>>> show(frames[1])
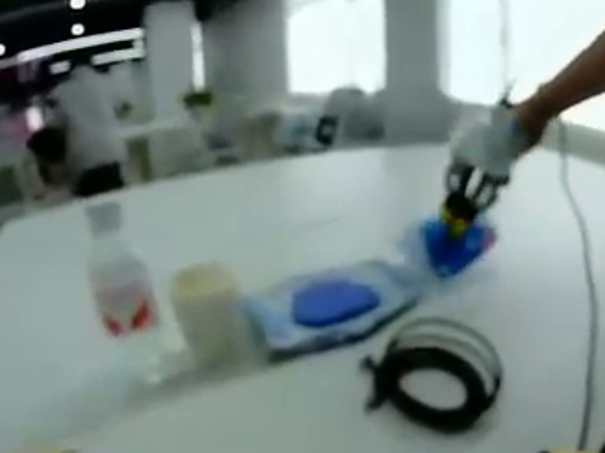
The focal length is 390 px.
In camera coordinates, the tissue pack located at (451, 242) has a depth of 0.495 m.
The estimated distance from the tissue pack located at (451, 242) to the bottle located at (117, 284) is 0.402 m.
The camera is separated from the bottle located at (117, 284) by 0.294 m.
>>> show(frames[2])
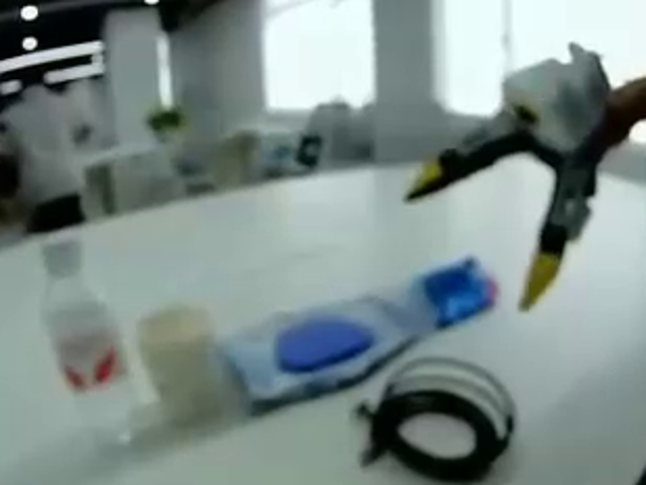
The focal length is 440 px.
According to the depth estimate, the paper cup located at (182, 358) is 0.327 m from the camera.
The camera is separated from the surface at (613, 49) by 1.916 m.
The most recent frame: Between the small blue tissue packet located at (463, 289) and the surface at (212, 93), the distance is 5.593 m.
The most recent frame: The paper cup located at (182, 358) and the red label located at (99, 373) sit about 0.068 m from each other.
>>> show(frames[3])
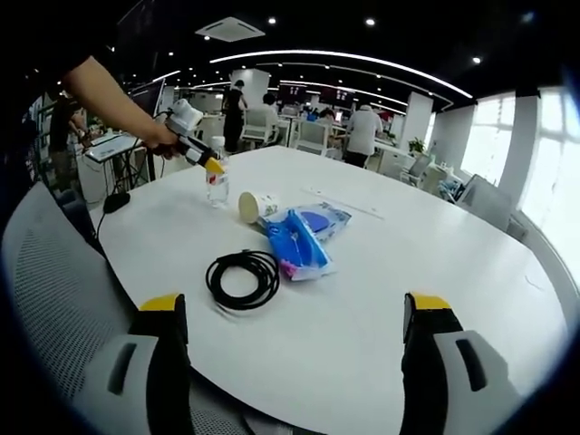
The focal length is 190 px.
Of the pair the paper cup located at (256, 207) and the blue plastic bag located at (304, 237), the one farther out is the paper cup.
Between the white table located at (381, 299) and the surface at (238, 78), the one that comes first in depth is the white table located at (381, 299).
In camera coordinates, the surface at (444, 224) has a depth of 0.612 m.
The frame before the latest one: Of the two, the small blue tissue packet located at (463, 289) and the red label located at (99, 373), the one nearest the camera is the red label.
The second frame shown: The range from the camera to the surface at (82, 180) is 2.510 m.
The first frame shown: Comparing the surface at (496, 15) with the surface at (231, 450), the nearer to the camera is the surface at (231, 450).
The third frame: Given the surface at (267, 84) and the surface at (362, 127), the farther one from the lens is the surface at (267, 84).
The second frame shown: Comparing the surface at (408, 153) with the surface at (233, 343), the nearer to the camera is the surface at (233, 343).
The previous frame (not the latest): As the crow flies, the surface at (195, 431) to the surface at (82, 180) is 2.653 m.
